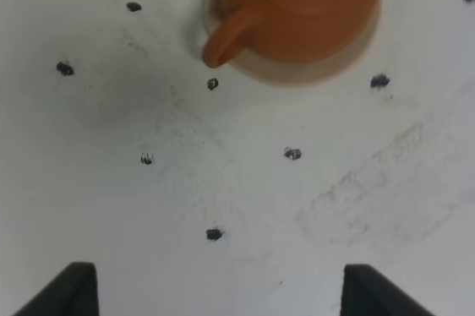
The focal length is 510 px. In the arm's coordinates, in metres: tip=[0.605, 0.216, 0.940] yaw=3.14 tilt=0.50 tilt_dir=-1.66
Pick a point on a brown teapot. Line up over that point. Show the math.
Brown teapot: pixel (295, 5)
Going straight down, the gripper lands at: (198, 232)
Offset right in the image ≈ 0.048 m
Offset up in the image ≈ 0.118 m
Image right, in the arm's axes = (cos(yaw), sin(yaw)) = (cos(3.14), sin(3.14)) = (-1.000, 0.002)
Image up, in the arm's axes = (-sin(yaw), cos(yaw)) = (-0.002, -1.000)
Move = offset right × image right + offset up × image up = 0.048 × (-1.000, 0.002) + 0.118 × (-0.002, -1.000) = (-0.048, -0.118) m
Target = tip + move = (0.605, 0.216) + (-0.048, -0.118) = (0.557, 0.098) m
Distance to move = √((-0.048)² + (-0.118)²) = 0.127 m
Lined up to begin with (within 0.02 m)? 0.127 ≥ 0.02, so no
